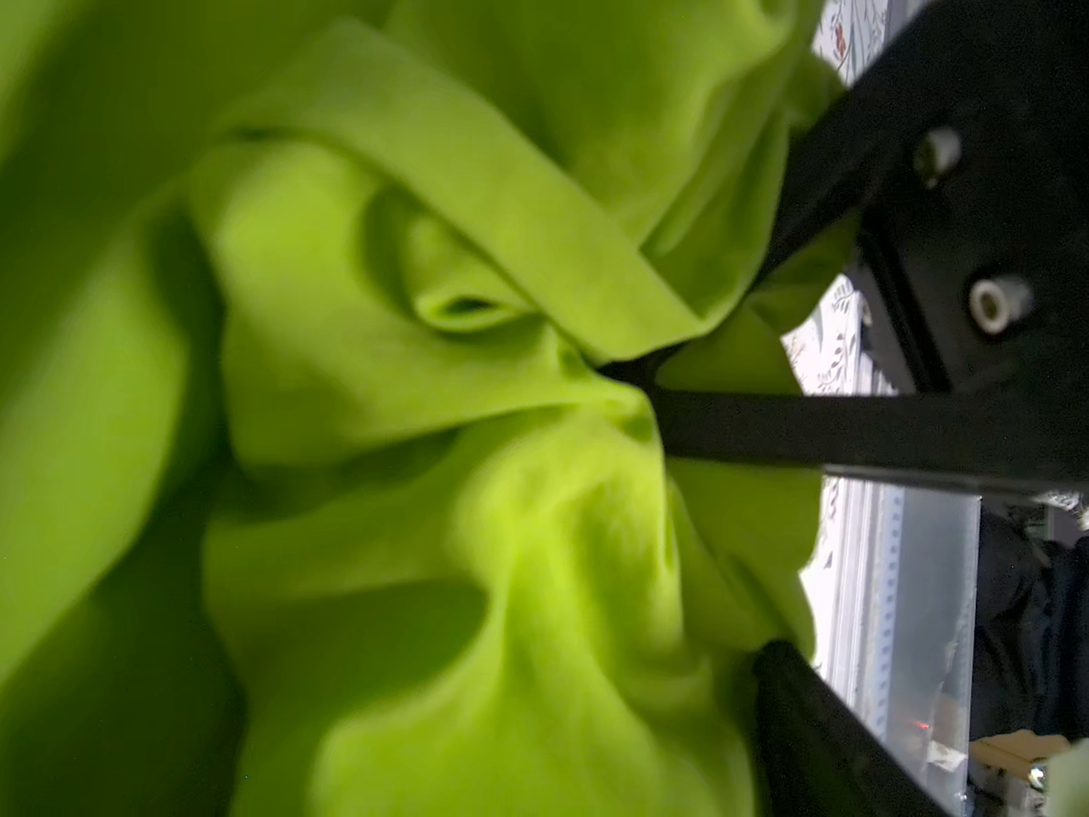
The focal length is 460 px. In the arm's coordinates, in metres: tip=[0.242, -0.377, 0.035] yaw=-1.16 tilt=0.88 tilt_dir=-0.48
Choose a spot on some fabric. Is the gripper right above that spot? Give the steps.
Fabric: at (269, 214)
Going straight down, the gripper lands at: (603, 665)
Error right in the image ≈ -0.060 m
Error up in the image ≈ 0.069 m
Image right, in the arm's axes = (cos(yaw), sin(yaw)) = (cos(-1.16), sin(-1.16)) = (0.399, -0.917)
Image up, in the arm's axes = (-sin(yaw), cos(yaw)) = (0.917, 0.399)
Move = error right × image right + error up × image up = -0.060 × (0.399, -0.917) + 0.069 × (0.917, 0.399) = (0.039, 0.083) m
Goal = tip + move = (0.242, -0.377) + (0.039, 0.083) = (0.281, -0.294) m
Distance to move = √(0.039² + 0.083²) = 0.092 m
Lined up (within 0.02 m)? 0.092 ≥ 0.02, so no
